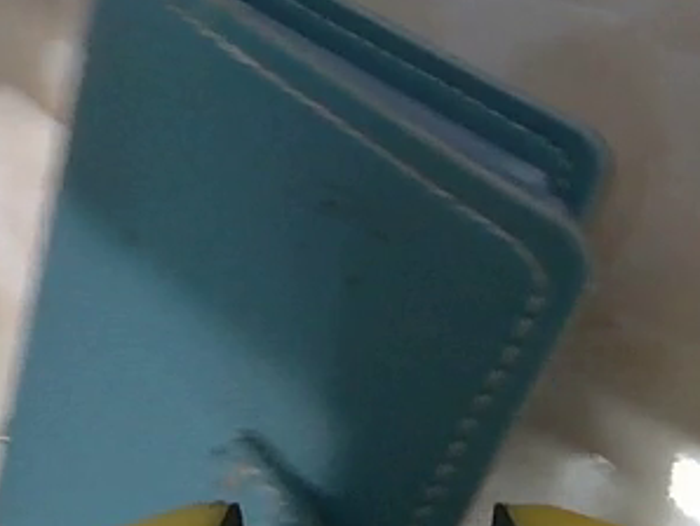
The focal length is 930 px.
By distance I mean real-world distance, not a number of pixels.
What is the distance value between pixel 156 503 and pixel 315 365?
3.9 centimetres

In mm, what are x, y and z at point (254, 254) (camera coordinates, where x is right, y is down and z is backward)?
(-11, -1, -103)

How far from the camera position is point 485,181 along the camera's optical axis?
8.4 centimetres

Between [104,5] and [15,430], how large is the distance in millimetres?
71

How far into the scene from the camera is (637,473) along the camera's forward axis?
0.111 m

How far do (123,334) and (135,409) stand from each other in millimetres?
10

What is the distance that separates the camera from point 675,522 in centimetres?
11.0

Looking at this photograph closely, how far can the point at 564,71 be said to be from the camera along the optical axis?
104 mm

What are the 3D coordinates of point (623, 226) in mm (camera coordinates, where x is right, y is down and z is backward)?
(31, -4, -105)

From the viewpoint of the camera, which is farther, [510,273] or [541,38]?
[541,38]

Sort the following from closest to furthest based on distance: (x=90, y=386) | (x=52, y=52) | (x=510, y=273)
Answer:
1. (x=510, y=273)
2. (x=90, y=386)
3. (x=52, y=52)

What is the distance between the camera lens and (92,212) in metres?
0.122

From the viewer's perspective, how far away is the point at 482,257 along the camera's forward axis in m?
0.085

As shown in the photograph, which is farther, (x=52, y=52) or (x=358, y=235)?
(x=52, y=52)

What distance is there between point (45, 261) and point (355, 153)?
0.060m

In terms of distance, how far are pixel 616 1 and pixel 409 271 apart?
0.038 m

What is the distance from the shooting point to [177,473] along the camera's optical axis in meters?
0.120

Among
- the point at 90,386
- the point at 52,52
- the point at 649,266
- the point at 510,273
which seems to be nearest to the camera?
the point at 510,273

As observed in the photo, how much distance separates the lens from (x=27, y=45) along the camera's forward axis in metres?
0.156

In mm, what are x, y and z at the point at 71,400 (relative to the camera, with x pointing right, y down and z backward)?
(-40, 20, -134)

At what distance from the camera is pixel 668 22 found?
0.315 ft

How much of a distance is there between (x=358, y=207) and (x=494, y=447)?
0.027 m
